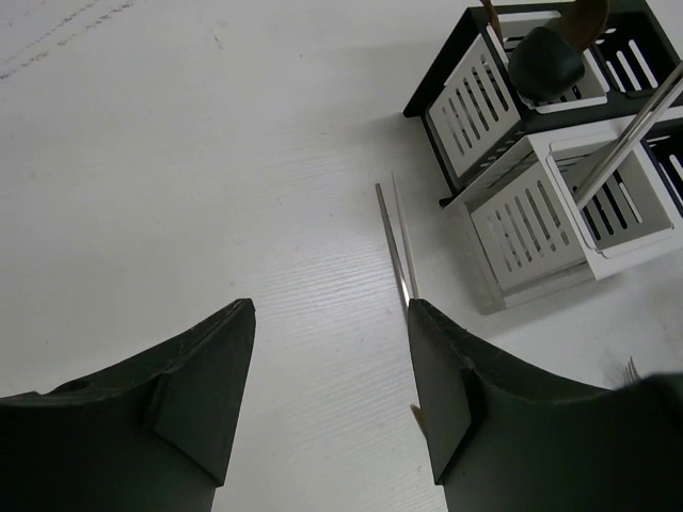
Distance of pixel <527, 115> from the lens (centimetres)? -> 28.5cm.
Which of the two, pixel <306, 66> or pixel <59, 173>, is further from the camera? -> Pixel <306, 66>.
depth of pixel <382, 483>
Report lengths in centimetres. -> 31.8cm.
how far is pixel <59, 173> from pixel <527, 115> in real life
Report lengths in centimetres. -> 35.3cm.
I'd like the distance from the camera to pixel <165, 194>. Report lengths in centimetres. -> 34.0cm.
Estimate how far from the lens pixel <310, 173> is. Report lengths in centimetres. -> 37.8cm.
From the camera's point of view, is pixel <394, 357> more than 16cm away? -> Yes.
